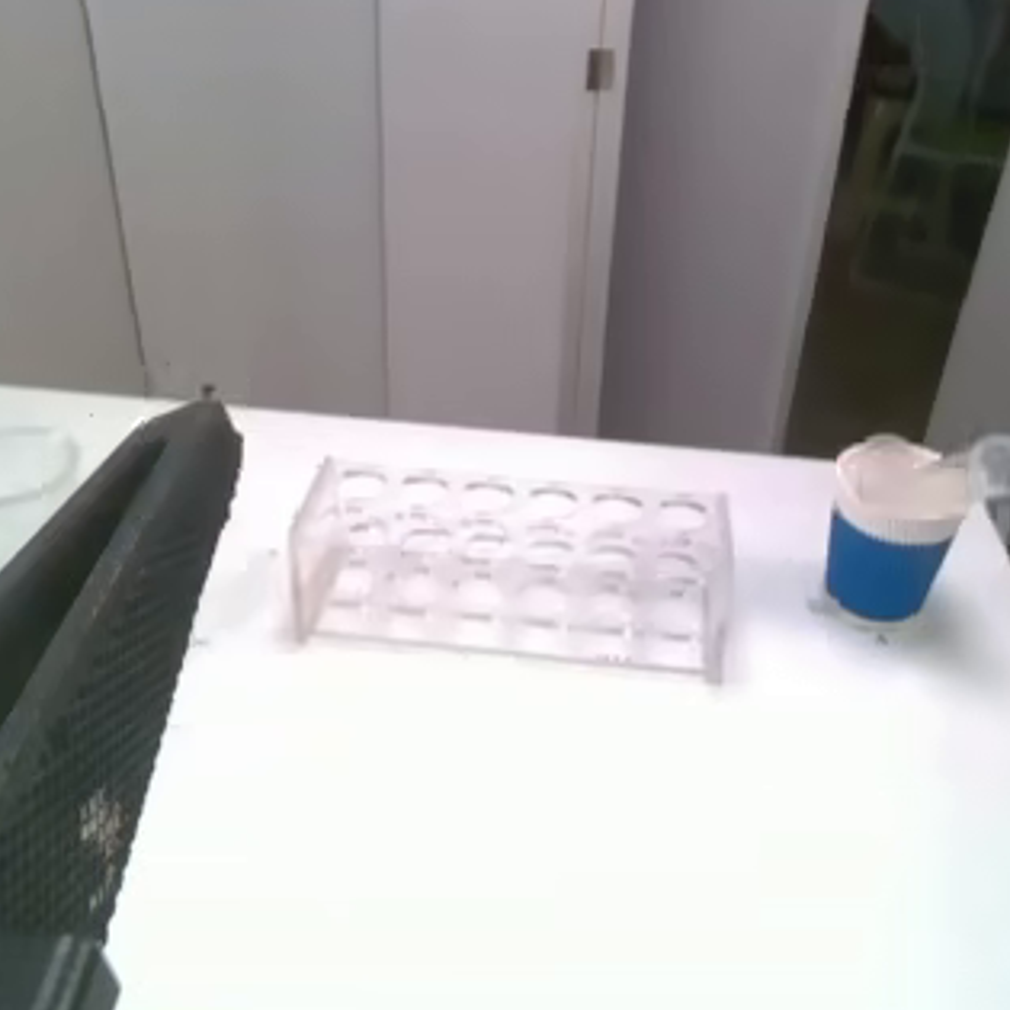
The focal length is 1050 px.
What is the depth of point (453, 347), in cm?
144.2
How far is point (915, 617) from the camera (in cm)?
62.3
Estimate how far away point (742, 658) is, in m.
0.59
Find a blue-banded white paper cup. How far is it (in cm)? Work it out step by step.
Position in the image: (899, 508)
Edge pixels: (843, 610), (921, 448)
Size in the image = √((921 − 843)² + (610 − 448)²) = 180 px
Real size ≈ 10.4 cm
Distance = focal length × real size / size in the image = 1050 × 10.4 / 180 = 60.7 cm
